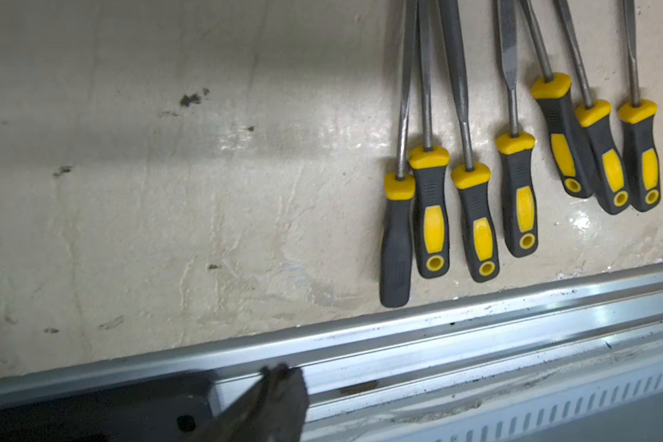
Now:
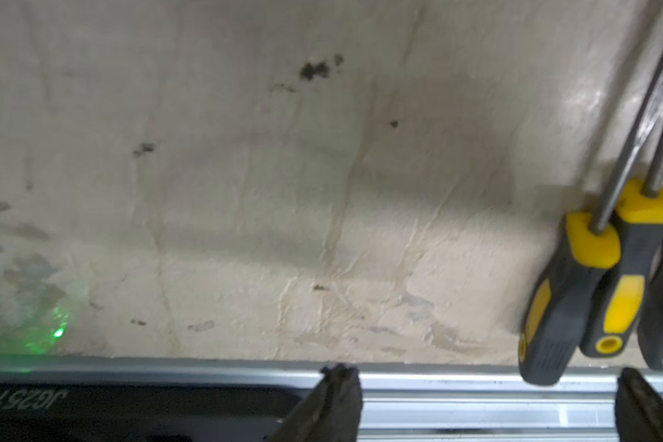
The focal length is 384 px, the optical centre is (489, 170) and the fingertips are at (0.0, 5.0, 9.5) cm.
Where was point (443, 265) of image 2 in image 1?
[308, 230]
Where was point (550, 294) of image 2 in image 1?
[383, 231]
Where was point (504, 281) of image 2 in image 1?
[357, 236]
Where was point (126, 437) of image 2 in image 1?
out of view
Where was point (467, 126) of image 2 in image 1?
[301, 124]
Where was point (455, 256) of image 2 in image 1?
[316, 222]
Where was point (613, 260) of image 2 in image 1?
[411, 194]
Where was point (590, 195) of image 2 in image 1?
[396, 160]
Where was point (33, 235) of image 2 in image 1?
out of view
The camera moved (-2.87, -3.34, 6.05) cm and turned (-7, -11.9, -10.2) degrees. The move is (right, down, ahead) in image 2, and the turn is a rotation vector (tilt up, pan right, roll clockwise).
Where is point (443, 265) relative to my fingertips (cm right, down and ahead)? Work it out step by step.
In image 1: (308, 230)
Lens distortion: small
Without the rotation = (308, 230) rotated by (7, 11.9, 10.2) degrees = (396, 157)
Disparity in y = 157 - 265 = -108 px
Pixels from centre = 157 - 170 = -13 px
Depth = (focal length * move down - pixels from centre * move ahead) / disparity = (384 * (-3.34) - (-13) * 6.05) / (-108) = (-1282.56 - (-78.65)) / (-108) = -1203.91 / (-108) = 11.1 cm
Right of the camera = (x - centre x) * depth / focal length = (443 - 489) * 11.1 / 384 = -1.3 cm
Down from the camera = (y - centre y) * depth / focal length = (265 - 170) * 11.1 / 384 = 2.7 cm
Offset = (right, down, depth) - fingertips = (-1.3, 2.7, 11.1) - (0.0, 5.0, 9.5) = (-1.3, -2.3, 1.6) cm
Would the fingertips close on that exact spot? no
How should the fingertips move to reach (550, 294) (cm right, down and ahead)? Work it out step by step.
In image 1: (383, 231)
Lens distortion: small
Without the rotation = (383, 231) rotated by (7, 11.9, 10.2) degrees = (461, 170)
Disparity in y = 170 - 294 = -124 px
Pixels from centre = 170 - 170 = 0 px
Depth = (focal length * move down - pixels from centre * move ahead) / disparity = (384 * (-3.34) - 0 * 6.05) / (-124) = (-1282.56 - 0) / (-124) = -1282.56 / (-124) = 10.3 cm
Right of the camera: about 1.7 cm
Down from the camera: about 3.1 cm
Offset = (right, down, depth) - fingertips = (1.7, 3.1, 10.3) - (0.0, 5.0, 9.5) = (1.7, -1.9, 0.8) cm
Would the fingertips close on that exact spot? no
